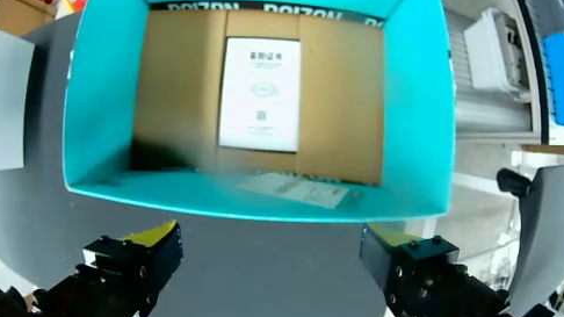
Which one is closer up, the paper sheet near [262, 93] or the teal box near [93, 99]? teal box
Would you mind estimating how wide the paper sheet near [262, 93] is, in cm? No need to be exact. 11
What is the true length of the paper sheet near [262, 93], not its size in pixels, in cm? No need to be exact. 16
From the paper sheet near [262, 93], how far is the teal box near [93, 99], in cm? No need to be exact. 23
